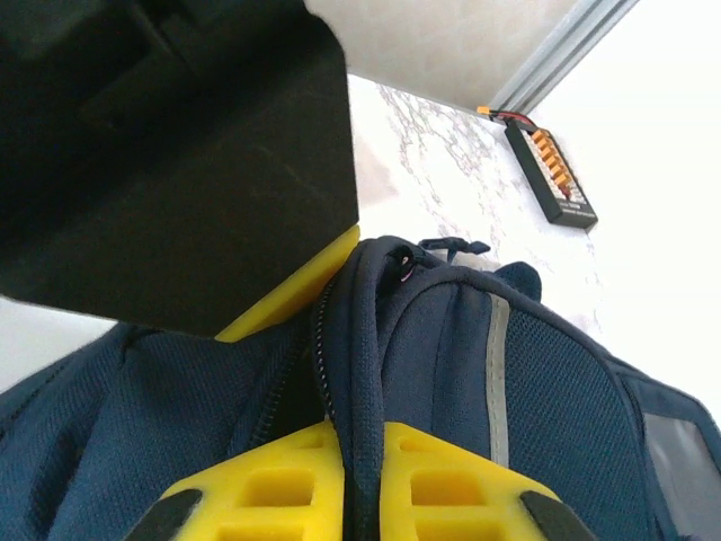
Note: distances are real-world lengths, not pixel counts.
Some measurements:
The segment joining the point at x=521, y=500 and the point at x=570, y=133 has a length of 59.1 centimetres.
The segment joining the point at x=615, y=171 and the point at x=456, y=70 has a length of 23.2 centimetres.
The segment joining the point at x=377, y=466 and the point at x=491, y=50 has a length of 59.7 centimetres.
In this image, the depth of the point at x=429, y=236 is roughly 38.3 centimetres.
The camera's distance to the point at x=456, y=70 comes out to 56.9 centimetres.
